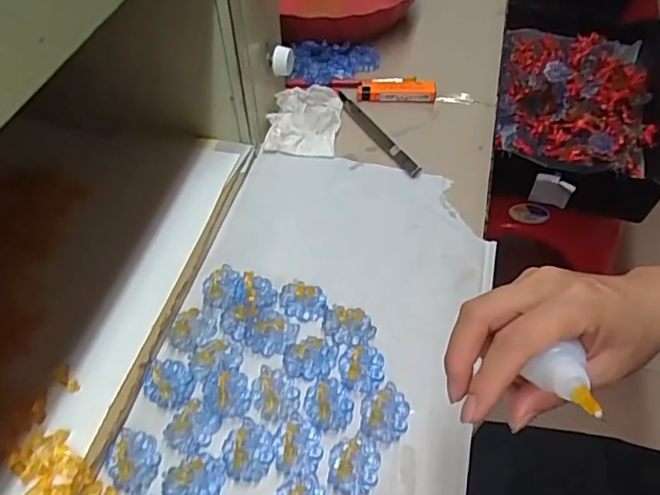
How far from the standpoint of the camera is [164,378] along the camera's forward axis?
37.0 centimetres

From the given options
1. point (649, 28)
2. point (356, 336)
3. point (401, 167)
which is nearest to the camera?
point (356, 336)

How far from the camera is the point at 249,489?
0.33m

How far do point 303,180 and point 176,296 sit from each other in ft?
0.55

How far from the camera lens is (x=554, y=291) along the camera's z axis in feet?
0.84

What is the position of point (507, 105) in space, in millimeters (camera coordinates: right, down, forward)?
(281, -226, 860)

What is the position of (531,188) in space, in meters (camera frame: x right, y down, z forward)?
(0.281, -0.082, 0.753)

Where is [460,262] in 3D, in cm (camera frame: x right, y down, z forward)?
(10.4, 1.2, 43.3)

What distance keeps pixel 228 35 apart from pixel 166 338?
0.23m

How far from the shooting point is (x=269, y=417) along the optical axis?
35.1cm

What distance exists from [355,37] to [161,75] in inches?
9.44

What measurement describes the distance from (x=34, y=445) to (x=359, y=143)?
360 mm

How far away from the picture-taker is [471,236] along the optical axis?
0.45 m

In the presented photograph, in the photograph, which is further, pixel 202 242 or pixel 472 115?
pixel 472 115

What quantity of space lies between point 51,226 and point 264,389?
0.23m

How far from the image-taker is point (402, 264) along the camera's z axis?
0.44m

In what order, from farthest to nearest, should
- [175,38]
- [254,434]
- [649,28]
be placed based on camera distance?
[649,28]
[175,38]
[254,434]

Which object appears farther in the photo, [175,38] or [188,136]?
[188,136]

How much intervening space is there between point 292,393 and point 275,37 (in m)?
0.32

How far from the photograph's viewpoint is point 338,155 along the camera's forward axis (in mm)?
515

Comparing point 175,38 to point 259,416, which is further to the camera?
point 175,38

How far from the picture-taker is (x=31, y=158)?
0.47 m

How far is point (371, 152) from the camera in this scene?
1.699 feet
